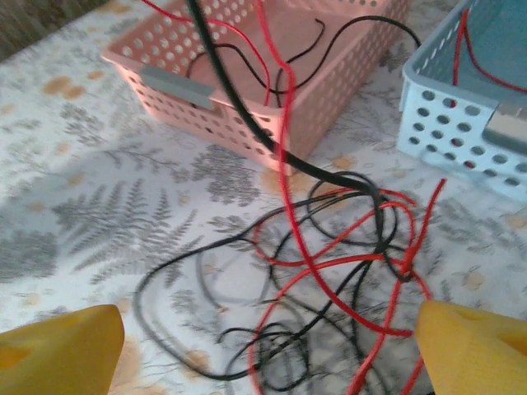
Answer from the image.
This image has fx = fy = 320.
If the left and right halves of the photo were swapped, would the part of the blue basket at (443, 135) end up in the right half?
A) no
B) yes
A)
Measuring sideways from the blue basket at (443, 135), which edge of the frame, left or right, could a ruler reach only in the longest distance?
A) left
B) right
A)
